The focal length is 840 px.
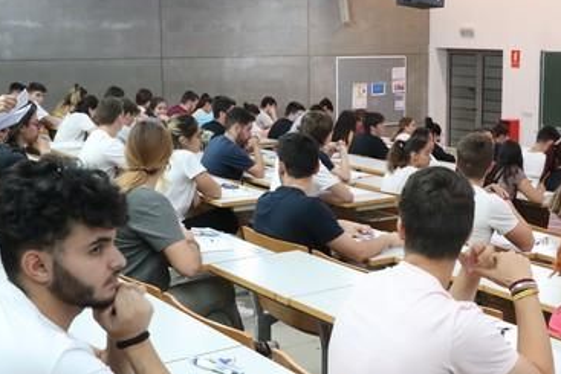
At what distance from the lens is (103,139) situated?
7037 millimetres

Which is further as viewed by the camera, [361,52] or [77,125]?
[361,52]

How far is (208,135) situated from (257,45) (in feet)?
12.5

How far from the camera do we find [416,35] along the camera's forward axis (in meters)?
13.9

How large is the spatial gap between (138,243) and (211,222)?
2493 mm

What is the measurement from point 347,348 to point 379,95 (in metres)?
11.7

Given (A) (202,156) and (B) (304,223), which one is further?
(A) (202,156)

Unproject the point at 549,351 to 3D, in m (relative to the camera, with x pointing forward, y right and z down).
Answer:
(2.34, 0.77, 0.48)

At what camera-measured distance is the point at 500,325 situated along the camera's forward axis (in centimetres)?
299

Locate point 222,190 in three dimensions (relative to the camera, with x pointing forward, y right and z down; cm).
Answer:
(649, -44, 2)

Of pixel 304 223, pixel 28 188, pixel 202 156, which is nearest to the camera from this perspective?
pixel 28 188

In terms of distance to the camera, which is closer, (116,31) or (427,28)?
(116,31)

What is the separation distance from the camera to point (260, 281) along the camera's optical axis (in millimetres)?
3806

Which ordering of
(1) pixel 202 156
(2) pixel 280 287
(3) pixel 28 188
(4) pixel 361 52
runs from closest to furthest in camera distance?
(3) pixel 28 188 < (2) pixel 280 287 < (1) pixel 202 156 < (4) pixel 361 52

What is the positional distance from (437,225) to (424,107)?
12.1m

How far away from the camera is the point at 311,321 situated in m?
3.72

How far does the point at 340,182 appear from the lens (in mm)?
6280

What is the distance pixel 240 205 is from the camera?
245 inches

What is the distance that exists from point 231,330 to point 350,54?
10.8m

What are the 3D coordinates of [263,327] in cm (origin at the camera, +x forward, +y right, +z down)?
(440, -8, 73)

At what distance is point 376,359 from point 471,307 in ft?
0.97

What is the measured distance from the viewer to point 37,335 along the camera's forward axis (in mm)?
1797

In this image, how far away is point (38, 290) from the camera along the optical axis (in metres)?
1.96
